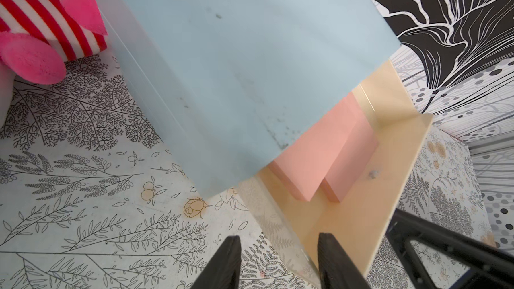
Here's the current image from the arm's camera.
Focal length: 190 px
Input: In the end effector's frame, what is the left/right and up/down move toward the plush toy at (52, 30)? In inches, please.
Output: Left by 6.8 inches; up by 3.4 inches.
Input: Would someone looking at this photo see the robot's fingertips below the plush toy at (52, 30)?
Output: Yes.
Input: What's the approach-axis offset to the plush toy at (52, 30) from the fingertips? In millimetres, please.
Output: ~104 millimetres.
